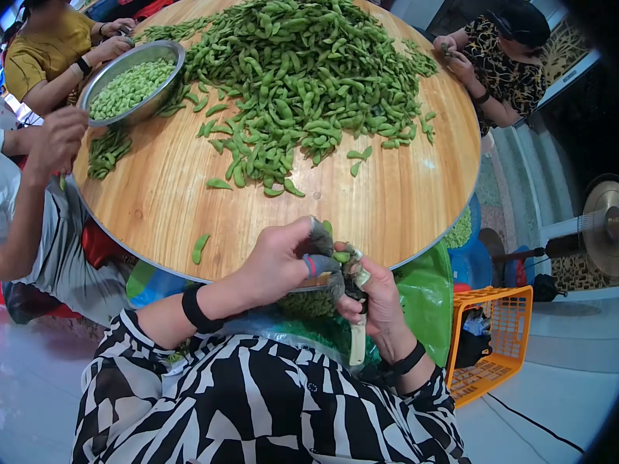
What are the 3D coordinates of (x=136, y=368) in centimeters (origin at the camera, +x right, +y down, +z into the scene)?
(-18.2, 14.7, 17.2)

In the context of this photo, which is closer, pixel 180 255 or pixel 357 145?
pixel 180 255

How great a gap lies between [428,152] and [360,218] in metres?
0.233

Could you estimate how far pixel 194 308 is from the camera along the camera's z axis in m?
0.250

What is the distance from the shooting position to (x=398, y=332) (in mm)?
292

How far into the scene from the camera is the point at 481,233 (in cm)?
126.2

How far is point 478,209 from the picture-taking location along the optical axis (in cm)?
87.4

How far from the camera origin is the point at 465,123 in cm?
49.5

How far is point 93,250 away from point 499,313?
1485 millimetres

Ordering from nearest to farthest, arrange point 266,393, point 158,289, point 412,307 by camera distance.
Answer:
point 266,393
point 158,289
point 412,307

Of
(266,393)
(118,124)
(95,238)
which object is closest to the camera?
(266,393)

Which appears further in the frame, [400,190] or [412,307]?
[412,307]

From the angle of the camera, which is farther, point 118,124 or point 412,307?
point 412,307

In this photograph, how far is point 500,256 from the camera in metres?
1.144

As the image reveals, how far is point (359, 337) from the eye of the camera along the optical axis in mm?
302

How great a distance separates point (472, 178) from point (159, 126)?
2.244 feet

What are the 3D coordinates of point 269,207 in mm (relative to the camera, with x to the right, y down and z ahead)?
(-61, -39, 361)

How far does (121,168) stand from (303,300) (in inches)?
18.46

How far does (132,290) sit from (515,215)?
214.2 centimetres

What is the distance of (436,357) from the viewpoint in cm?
43.7

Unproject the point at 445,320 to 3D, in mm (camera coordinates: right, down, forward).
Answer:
(329, 204, 471)

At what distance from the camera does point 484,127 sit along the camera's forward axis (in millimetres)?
702

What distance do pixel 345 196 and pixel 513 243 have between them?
1.650 m
